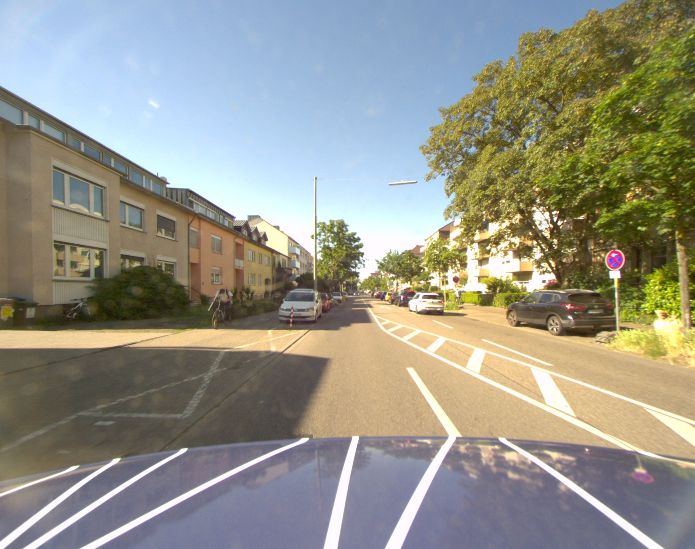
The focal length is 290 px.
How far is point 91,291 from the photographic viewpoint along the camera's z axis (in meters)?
13.8

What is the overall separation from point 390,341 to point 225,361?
4.85 metres

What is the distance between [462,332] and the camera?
1126cm

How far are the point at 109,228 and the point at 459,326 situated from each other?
1805cm

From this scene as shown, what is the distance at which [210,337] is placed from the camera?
9991mm

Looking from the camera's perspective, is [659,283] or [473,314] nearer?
[659,283]

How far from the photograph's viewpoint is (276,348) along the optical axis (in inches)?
333

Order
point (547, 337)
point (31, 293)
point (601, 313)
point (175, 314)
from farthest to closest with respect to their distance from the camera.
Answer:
point (175, 314), point (31, 293), point (547, 337), point (601, 313)

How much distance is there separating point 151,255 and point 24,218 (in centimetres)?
783

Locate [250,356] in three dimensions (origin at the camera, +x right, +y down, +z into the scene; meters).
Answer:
(-2.51, 2.15, 7.42)

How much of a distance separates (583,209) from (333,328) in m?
9.69

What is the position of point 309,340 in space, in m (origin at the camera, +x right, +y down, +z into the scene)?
(-1.27, 2.29, 9.77)

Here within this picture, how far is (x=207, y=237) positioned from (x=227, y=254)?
13.0 feet

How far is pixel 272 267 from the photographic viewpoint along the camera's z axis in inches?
1802

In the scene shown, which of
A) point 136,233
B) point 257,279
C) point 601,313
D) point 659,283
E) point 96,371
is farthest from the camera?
point 257,279

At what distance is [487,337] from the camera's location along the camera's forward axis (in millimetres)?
10010

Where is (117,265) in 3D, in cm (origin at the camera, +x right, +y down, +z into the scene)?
(-1200, -43, 1548)

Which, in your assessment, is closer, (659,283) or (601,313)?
(601,313)

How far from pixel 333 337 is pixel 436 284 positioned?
62774 mm

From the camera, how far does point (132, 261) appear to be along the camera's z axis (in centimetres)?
1897

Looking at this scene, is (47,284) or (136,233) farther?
(136,233)

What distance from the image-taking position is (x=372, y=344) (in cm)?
878

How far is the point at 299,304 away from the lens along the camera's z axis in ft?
45.9
